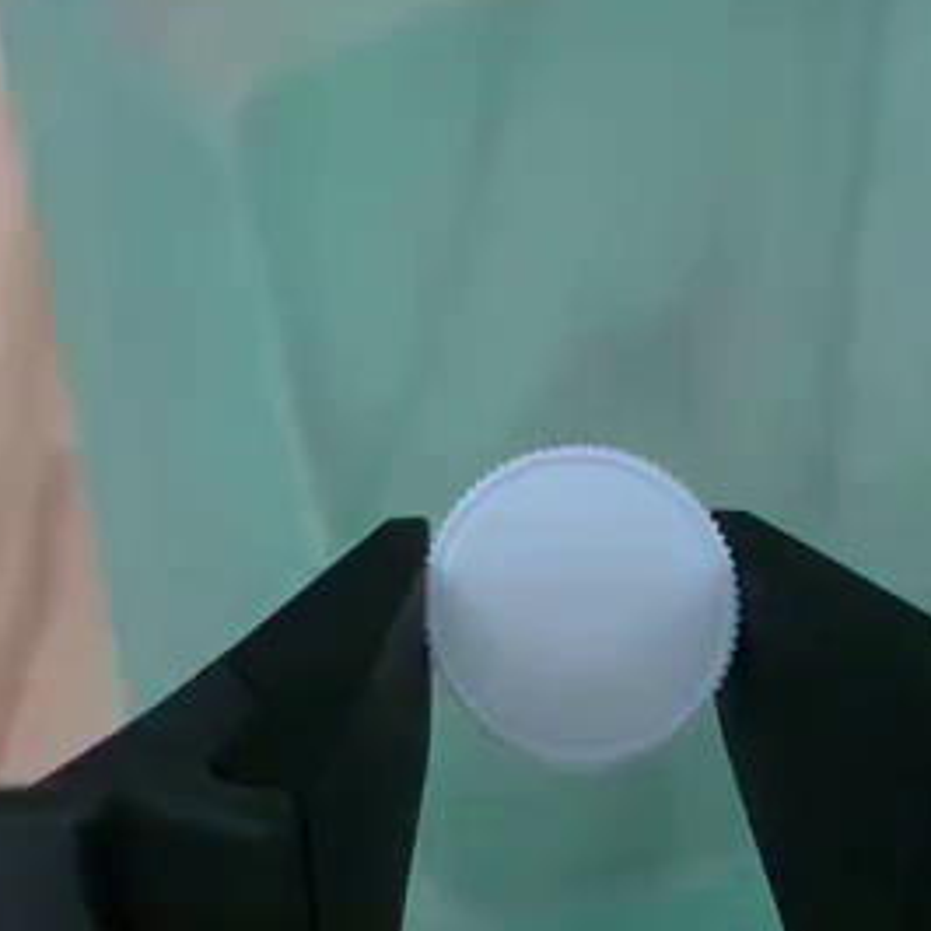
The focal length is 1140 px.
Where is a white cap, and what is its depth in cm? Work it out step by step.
Pixel: (582, 572)
Edges: (469, 492), (692, 715)
Size in the image = √((692 − 469)² + (715 − 492)²) = 315 px
Real size ≈ 2.7 cm
Depth = focal length × real size / size in the image = 1140 × 2.7 / 315 = 9.8 cm
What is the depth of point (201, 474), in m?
0.220
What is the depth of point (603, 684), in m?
0.097
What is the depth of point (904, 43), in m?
0.204
